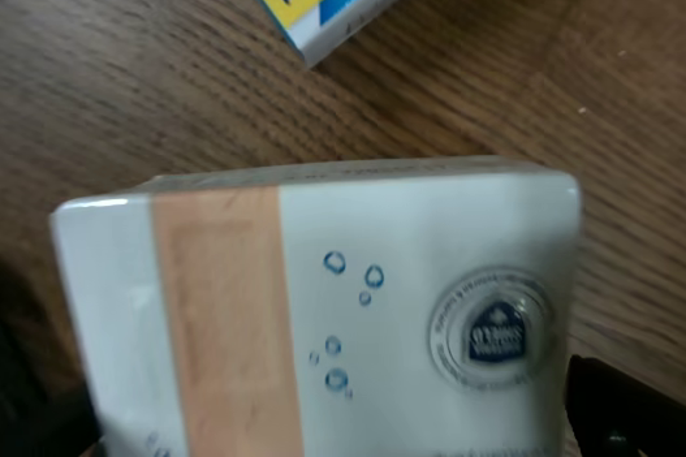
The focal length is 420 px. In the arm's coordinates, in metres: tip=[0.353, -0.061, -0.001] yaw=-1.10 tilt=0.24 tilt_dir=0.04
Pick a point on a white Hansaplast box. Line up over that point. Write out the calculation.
White Hansaplast box: pixel (320, 302)
Going straight down, the gripper lands at: (372, 376)
Error right in the image ≈ -0.010 m
Error up in the image ≈ 0.027 m
Image right, in the arm's axes = (cos(yaw), sin(yaw)) = (cos(-1.10), sin(-1.10)) = (0.454, -0.891)
Image up, in the arm's axes = (-sin(yaw), cos(yaw)) = (0.891, 0.454)
Move = error right * image right + error up * image up = -0.010 * (0.454, -0.891) + 0.027 * (0.891, 0.454) = (0.020, 0.021) m
Goal = tip + move = (0.353, -0.061) + (0.020, 0.021) = (0.373, -0.040) m
Length of the move = sqrt(0.020^2 + 0.021^2) = 0.029 m
Lined up before moving (within 0.02 m)? 0.029 >= 0.02, so no
